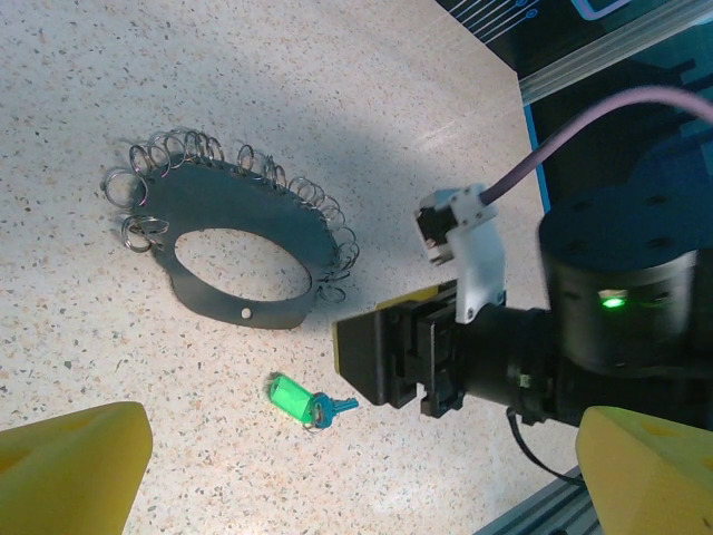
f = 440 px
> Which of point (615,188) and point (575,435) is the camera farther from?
point (575,435)
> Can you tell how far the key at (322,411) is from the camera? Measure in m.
0.332
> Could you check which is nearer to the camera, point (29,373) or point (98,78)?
point (29,373)
